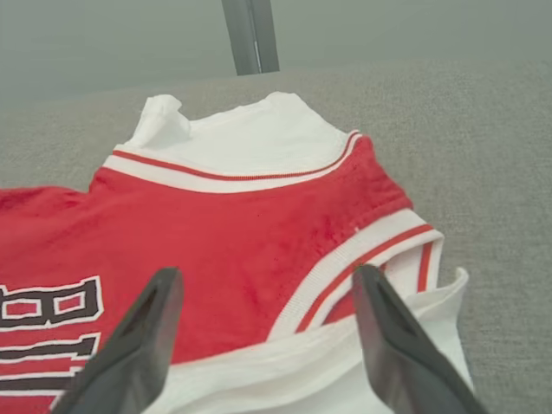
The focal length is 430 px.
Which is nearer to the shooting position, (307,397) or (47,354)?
(307,397)

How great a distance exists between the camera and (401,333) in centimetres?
8.4

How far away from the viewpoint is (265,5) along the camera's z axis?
641 mm

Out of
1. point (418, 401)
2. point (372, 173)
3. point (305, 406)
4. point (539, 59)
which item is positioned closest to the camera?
point (418, 401)

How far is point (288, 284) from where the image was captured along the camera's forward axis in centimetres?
18.6

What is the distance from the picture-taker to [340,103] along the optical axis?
311 millimetres

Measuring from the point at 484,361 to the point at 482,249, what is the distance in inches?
2.15

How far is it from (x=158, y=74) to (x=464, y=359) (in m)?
0.675

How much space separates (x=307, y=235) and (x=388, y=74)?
192 mm

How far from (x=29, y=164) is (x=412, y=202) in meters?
0.271

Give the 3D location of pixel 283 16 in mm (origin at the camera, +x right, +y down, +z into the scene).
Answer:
(11, -277, 646)

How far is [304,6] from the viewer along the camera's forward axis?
634mm

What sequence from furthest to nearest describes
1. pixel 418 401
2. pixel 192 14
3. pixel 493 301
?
pixel 192 14 → pixel 493 301 → pixel 418 401

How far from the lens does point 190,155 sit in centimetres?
27.5

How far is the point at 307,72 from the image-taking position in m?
0.367

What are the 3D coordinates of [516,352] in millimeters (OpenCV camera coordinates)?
(87, 53, 153)

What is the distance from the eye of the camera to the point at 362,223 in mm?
203

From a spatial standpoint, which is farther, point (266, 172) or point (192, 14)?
point (192, 14)

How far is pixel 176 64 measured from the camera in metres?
0.700

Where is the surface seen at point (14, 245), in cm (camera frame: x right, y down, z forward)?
(-14.8, 2.2, 23.1)

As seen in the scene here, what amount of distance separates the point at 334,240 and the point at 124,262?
0.105 m

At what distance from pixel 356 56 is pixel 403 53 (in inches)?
2.67
